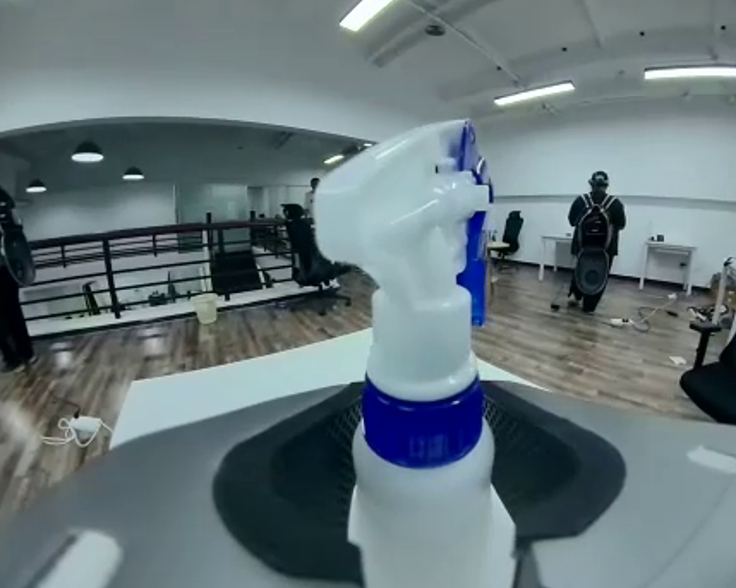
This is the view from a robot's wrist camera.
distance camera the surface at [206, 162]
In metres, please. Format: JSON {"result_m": 4.64}
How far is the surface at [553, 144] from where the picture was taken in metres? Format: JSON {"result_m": 3.24}
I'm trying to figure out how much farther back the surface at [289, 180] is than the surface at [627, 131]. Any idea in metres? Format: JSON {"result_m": 3.07}
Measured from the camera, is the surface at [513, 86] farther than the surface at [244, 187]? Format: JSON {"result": false}
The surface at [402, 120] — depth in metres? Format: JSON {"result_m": 3.49}
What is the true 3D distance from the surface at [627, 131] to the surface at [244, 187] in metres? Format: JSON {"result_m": 7.22}
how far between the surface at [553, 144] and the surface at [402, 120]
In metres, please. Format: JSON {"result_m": 2.67}
